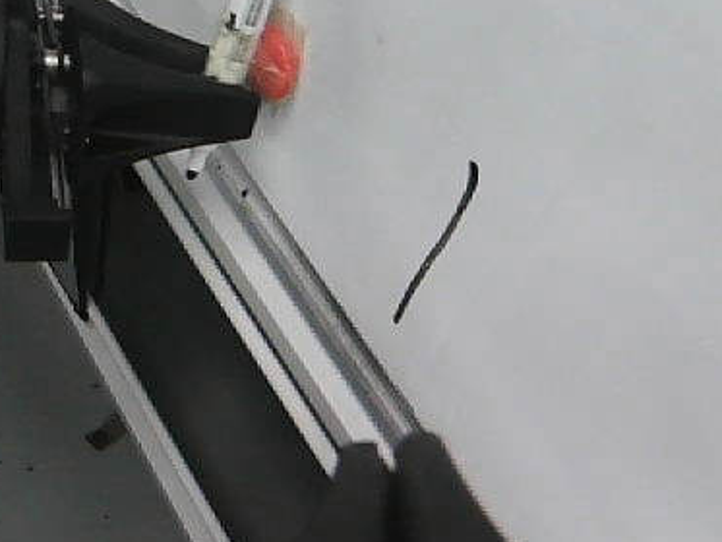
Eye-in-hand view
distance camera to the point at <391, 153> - 322 millimetres
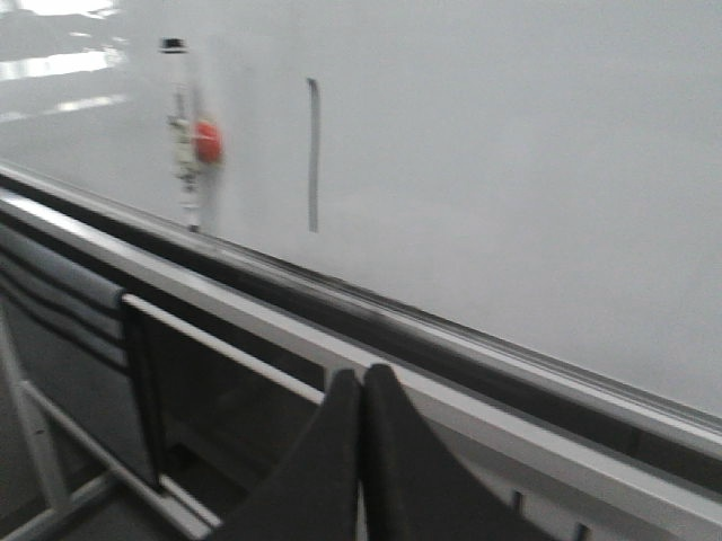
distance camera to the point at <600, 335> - 257 millimetres
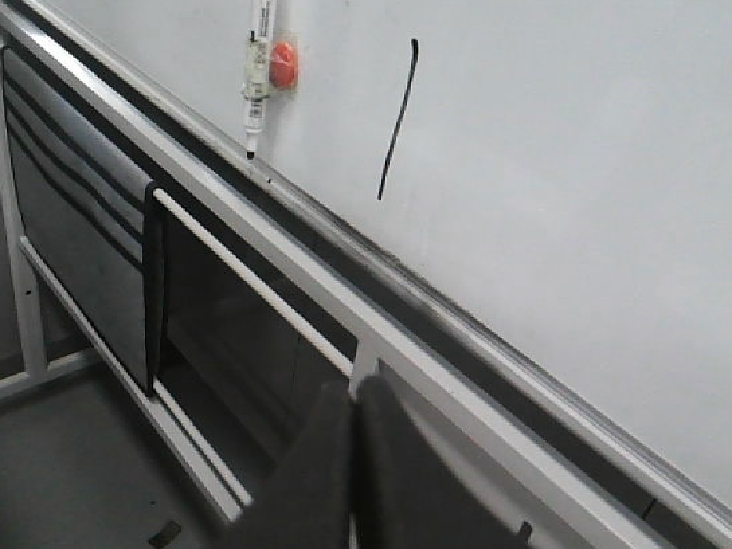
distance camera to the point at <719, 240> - 257 millimetres
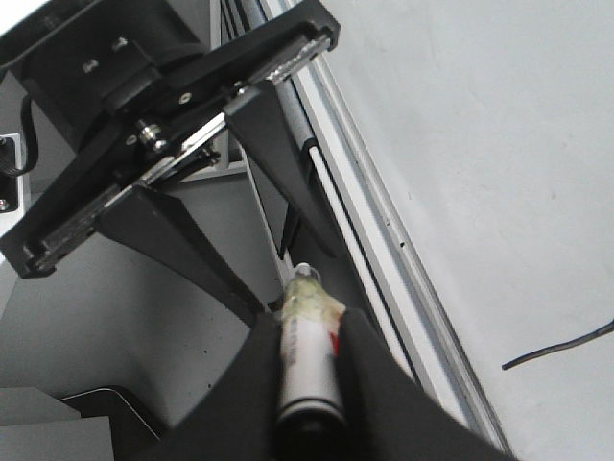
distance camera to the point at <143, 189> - 166 millimetres
